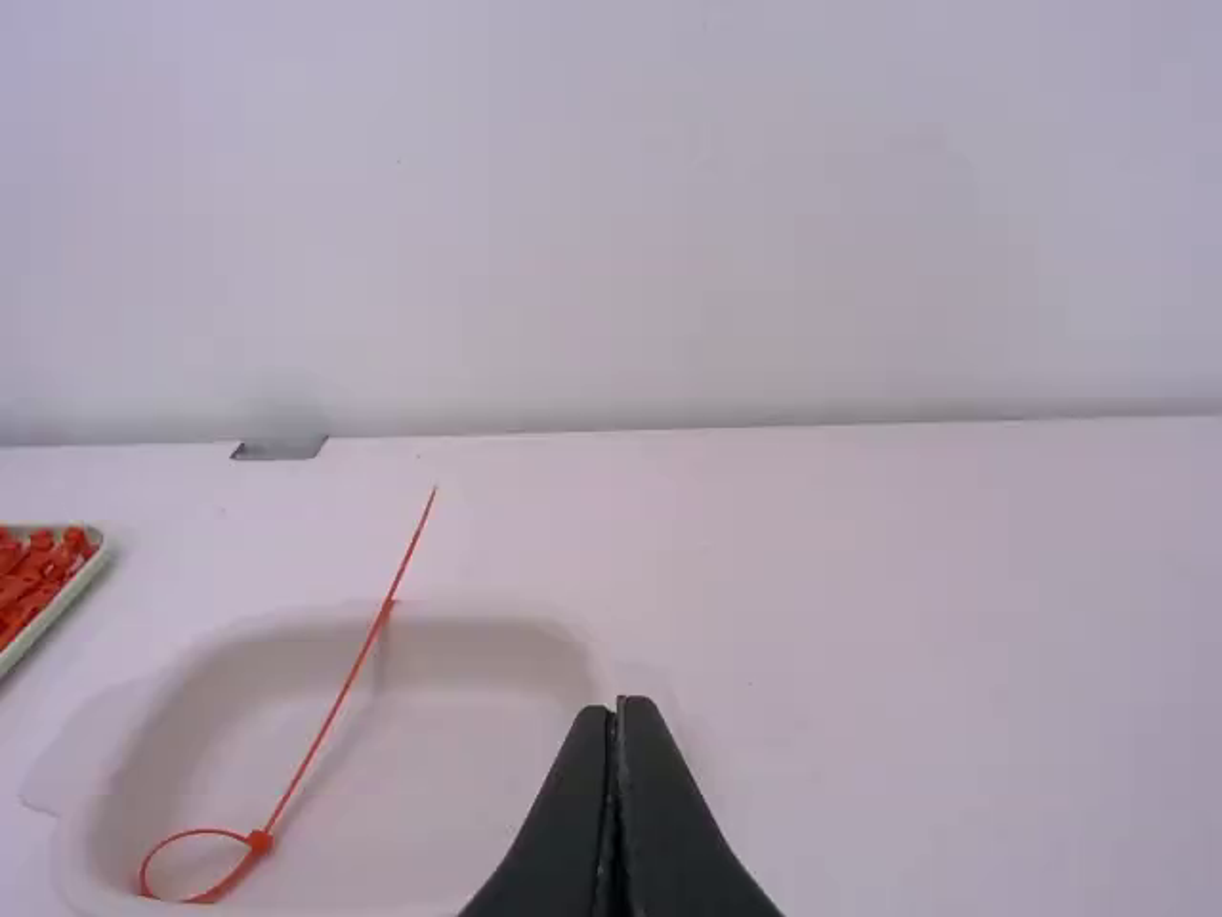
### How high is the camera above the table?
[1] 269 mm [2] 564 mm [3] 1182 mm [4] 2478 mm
[1] 269 mm

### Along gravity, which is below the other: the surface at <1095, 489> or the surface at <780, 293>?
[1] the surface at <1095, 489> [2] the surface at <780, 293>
[1] the surface at <1095, 489>

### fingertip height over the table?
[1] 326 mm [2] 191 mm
[2] 191 mm

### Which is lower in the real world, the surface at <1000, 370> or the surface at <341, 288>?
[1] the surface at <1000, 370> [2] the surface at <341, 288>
[1] the surface at <1000, 370>

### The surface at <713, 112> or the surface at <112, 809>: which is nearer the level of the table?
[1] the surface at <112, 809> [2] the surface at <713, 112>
[1] the surface at <112, 809>

